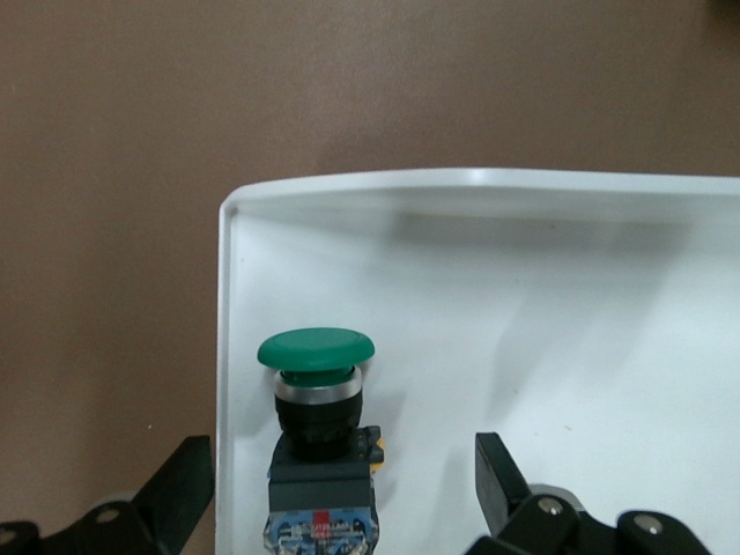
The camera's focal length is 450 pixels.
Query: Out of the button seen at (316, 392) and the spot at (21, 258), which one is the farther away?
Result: The spot at (21, 258).
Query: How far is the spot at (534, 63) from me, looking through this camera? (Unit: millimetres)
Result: 246 mm.
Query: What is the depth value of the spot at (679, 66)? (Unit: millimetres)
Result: 251 mm.
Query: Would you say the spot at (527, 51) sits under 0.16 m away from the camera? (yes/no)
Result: No.
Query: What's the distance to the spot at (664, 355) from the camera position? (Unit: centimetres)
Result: 18.6 cm.
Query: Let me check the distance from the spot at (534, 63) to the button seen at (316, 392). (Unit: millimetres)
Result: 216 mm.
